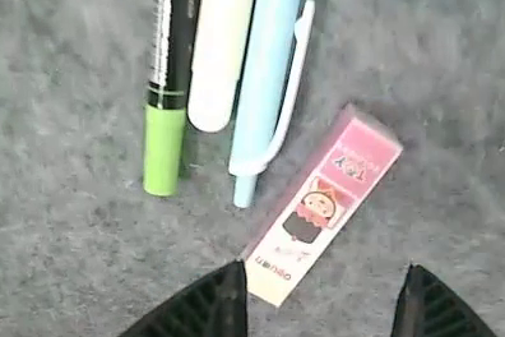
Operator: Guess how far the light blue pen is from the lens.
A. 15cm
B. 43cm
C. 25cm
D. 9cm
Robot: A
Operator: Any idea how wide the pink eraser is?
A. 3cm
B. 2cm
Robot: B
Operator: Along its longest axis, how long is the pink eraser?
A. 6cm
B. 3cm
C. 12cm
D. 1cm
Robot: A
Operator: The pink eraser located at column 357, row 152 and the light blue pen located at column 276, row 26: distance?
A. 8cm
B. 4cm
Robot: B
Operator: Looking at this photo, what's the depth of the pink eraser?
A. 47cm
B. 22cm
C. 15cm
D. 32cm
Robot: C
